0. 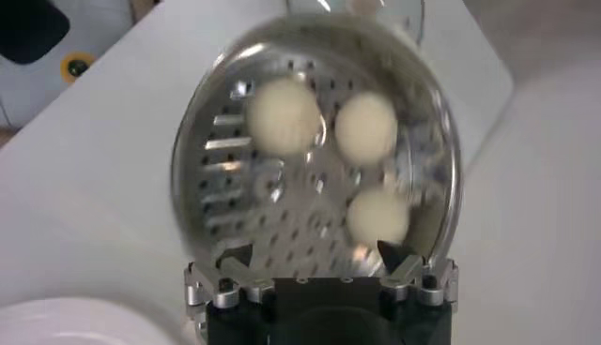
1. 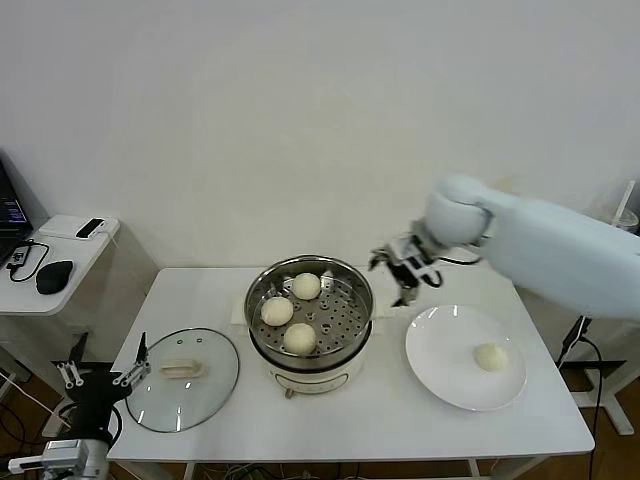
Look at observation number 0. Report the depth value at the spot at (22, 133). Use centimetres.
I'd say 35.8 centimetres.

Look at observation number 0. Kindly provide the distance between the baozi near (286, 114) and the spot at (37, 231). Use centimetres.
approx 33.4 centimetres

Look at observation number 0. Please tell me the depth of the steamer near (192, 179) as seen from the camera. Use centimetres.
29.5 centimetres or so.

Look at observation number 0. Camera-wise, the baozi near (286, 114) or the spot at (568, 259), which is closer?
I'd say the baozi near (286, 114).

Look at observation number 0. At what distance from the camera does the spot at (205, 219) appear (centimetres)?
About 30.0 centimetres from the camera.

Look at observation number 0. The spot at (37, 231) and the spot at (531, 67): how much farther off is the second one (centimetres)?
About 35.8 centimetres.

